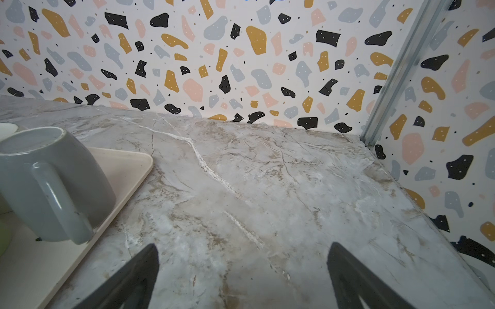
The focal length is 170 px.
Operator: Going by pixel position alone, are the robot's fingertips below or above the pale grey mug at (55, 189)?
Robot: Below
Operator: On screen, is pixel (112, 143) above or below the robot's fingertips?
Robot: Above
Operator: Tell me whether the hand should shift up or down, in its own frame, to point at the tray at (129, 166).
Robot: Down
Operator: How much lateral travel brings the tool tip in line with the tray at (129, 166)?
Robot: Left: 20.1 cm
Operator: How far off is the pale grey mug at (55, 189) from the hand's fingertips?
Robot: 19.0 cm
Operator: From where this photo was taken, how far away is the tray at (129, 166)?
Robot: 30.1 cm
